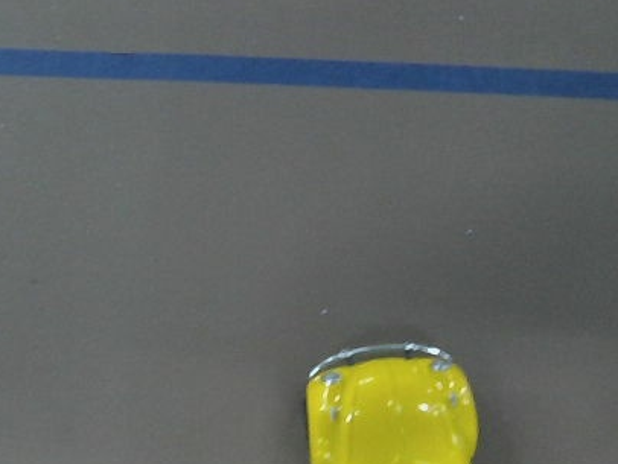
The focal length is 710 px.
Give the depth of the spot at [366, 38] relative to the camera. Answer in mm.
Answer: Depth: 251 millimetres.
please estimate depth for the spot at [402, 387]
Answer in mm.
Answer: The camera is 196 millimetres from the spot at [402, 387].
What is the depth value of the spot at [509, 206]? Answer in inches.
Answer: 9.3 inches, roughly.
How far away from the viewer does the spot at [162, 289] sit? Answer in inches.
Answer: I'd say 8.9 inches.
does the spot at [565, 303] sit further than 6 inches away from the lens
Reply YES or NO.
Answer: YES.
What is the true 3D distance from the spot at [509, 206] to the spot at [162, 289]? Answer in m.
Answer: It's about 0.117 metres.
